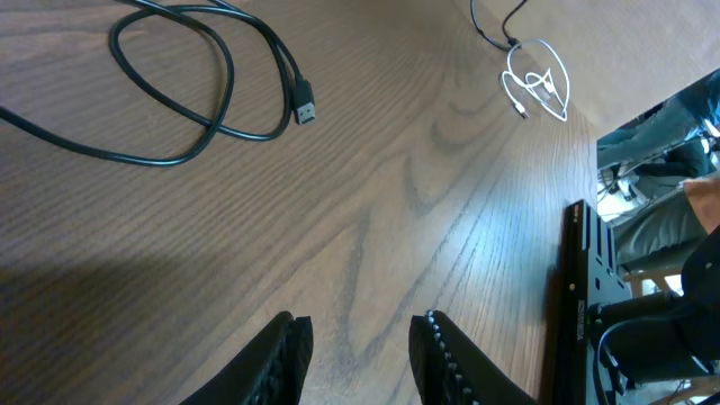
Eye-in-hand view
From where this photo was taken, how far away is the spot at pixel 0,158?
156 millimetres

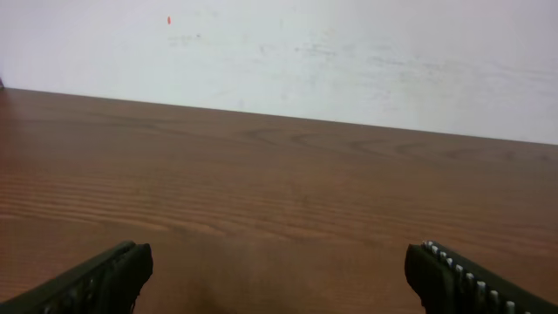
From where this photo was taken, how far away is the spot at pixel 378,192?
423 millimetres

